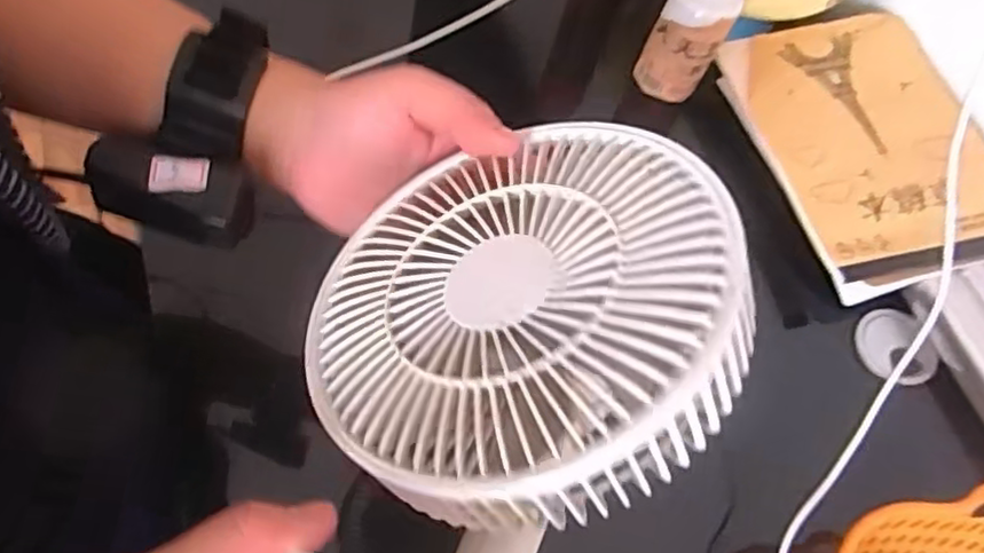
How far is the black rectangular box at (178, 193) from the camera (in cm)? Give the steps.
Edge pixels: (83, 168), (253, 216)
True size: about 7.5 cm
Apparent size = sqrt((253 - 83)^2 + (216 - 168)^2) = 177 px
Focal length: about 740 px
Distance = focal length * true size / apparent size = 740 * 7.5 / 177 = 31.4 cm
